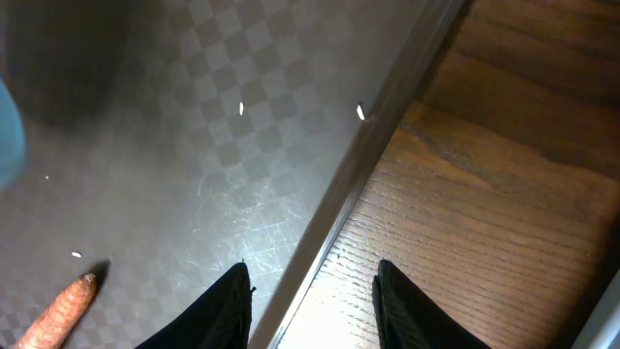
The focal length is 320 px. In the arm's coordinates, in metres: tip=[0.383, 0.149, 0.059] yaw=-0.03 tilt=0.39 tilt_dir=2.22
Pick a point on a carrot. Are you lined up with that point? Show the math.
Carrot: at (48, 331)
Spot straight below the gripper: (341, 225)
Error right in the picture ≈ -0.194 m
Error up in the picture ≈ -0.085 m
Picture right, in the arm's axes = (cos(yaw), sin(yaw)) = (cos(-0.03), sin(-0.03)) = (1.000, -0.030)
Picture up, in the arm's axes = (-sin(yaw), cos(yaw)) = (0.030, 1.000)
Move = error right * picture right + error up * picture up = -0.194 * (1.000, -0.030) + (-0.085) * (0.030, 1.000) = (-0.197, -0.079) m
New position = tip + move = (0.383, 0.149) + (-0.197, -0.079) = (0.186, 0.070) m
Distance to move = sqrt((-0.197)^2 + (-0.079)^2) = 0.212 m
Lined up (within 0.02 m)? 0.212 >= 0.02, so no
